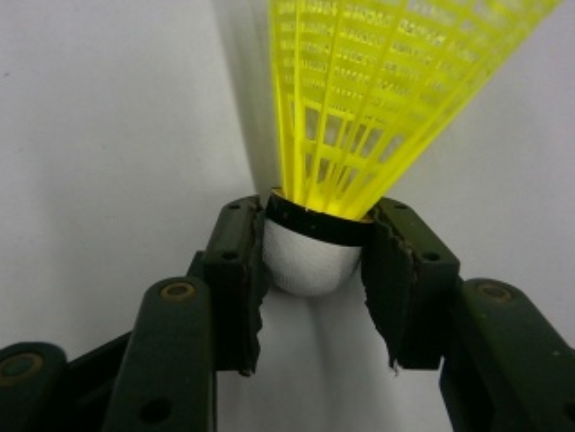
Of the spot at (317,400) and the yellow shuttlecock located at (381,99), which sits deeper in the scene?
the spot at (317,400)
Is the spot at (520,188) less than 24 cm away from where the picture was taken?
yes
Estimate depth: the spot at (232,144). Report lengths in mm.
approx. 116 mm
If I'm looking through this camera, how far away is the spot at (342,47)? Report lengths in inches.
approx. 3.0 in
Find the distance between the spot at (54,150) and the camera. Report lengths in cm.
approx. 11.3 cm
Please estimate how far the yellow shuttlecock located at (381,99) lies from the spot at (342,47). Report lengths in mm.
approx. 13 mm
